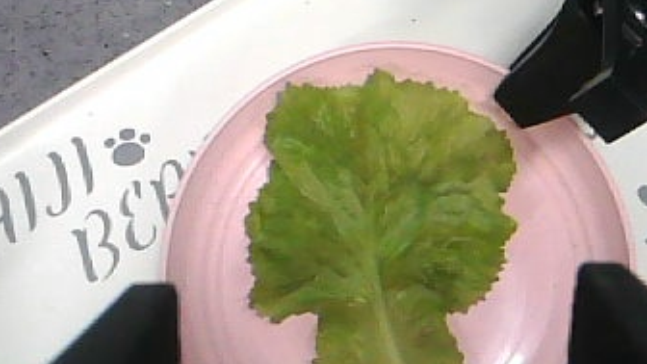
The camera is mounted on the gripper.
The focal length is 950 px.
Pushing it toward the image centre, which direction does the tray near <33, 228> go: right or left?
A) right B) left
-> A)
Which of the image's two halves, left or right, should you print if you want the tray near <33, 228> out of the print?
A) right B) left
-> A)
